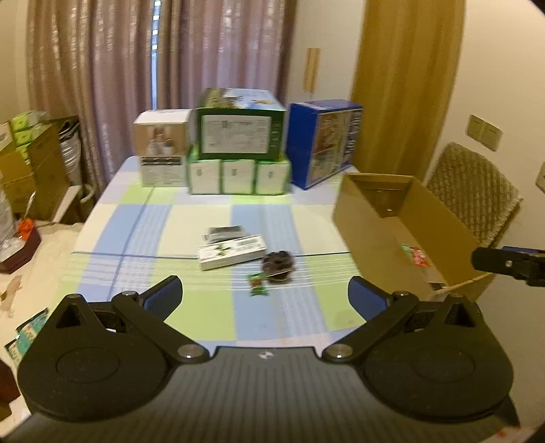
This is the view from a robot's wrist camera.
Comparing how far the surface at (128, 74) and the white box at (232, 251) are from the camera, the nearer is the white box at (232, 251).
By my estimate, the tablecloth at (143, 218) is 21.5 in from the camera.
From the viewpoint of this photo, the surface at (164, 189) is 25.3 in away.
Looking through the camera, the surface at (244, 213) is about 23.7 in away.
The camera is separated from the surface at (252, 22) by 47.5 in.
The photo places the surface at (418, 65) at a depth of 27.9 in.
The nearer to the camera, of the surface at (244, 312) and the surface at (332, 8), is the surface at (244, 312).
